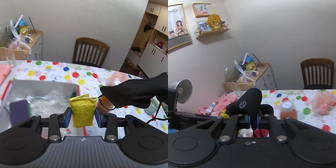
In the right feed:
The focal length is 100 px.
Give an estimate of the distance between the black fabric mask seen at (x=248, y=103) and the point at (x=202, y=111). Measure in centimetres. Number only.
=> 76.6
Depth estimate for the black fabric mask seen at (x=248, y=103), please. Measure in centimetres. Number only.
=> 13.0
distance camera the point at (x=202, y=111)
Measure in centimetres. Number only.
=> 73.5
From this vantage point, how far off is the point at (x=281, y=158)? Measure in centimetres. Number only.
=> 4.0
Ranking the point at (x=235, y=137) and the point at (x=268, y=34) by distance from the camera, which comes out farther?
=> point at (x=268, y=34)
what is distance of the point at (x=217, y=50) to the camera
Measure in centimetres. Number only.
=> 99.9
